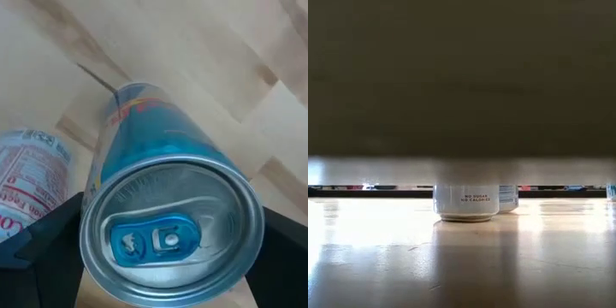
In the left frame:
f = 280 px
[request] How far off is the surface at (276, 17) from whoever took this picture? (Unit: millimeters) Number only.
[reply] 198
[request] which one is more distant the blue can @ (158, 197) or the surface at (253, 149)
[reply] surface at (253, 149)
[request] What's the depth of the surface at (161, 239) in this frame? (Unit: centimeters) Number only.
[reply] 7.7
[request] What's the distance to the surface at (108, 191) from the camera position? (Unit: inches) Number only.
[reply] 2.8
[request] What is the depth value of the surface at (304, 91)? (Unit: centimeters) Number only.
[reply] 22.1
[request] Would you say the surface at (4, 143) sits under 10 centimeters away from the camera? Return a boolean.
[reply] False
